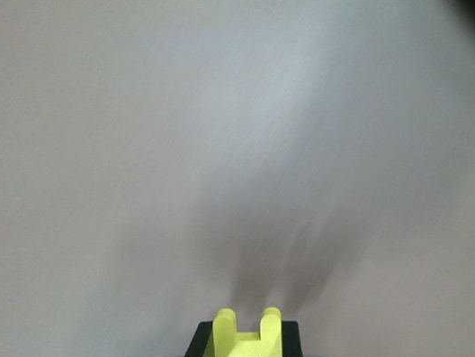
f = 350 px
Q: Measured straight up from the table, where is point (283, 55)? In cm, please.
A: About 0.0cm.
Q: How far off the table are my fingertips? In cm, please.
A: About 2.9cm.
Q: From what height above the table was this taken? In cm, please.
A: About 19.0cm.
